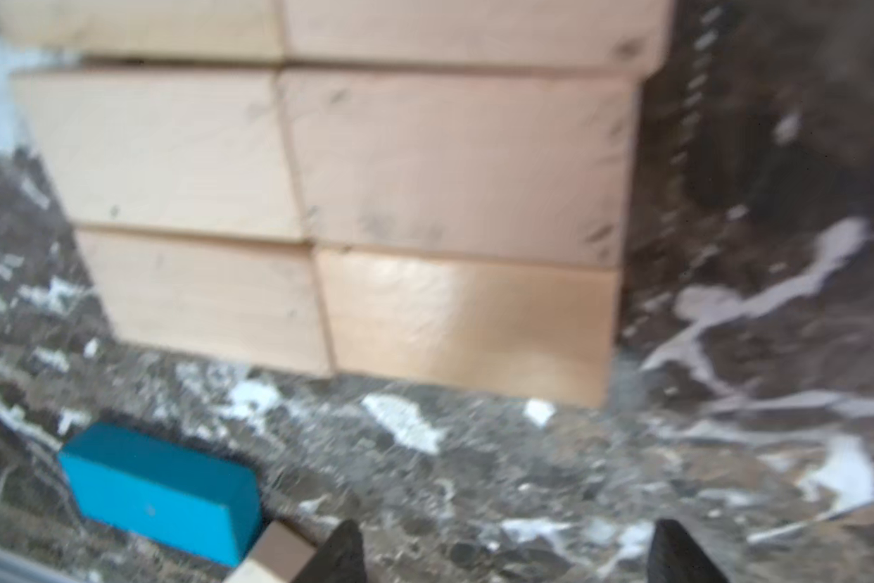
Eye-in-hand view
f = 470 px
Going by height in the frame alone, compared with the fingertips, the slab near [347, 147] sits higher.
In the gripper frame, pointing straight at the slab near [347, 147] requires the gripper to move up.
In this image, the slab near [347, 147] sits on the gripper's left.
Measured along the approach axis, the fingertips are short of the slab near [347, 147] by 2.3 centimeters.
